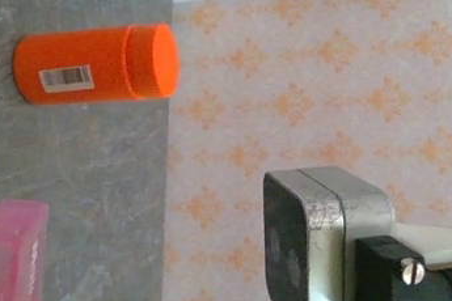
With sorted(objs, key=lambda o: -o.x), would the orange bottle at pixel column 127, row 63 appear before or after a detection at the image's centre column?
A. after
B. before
A.
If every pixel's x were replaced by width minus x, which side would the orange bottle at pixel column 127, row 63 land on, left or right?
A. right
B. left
A.
